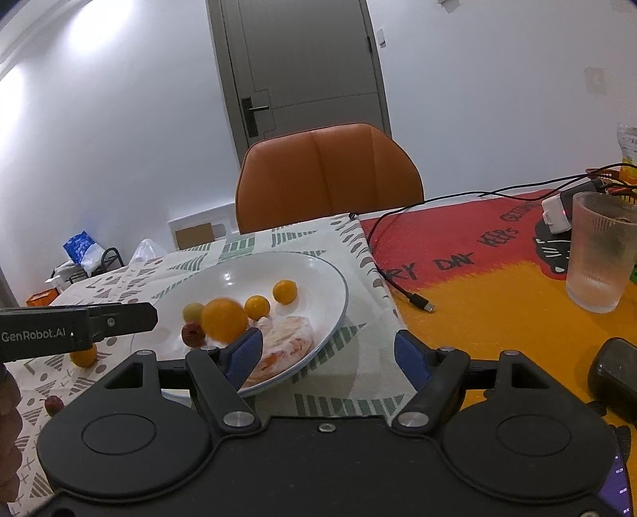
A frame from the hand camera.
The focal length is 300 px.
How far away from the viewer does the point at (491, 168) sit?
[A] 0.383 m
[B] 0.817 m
B
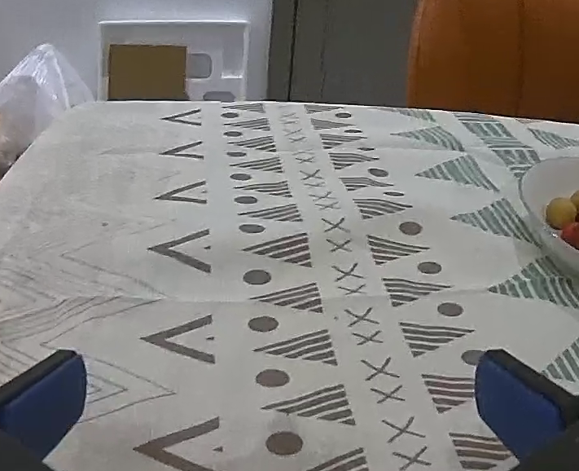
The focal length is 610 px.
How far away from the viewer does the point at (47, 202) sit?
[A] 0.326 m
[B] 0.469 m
B
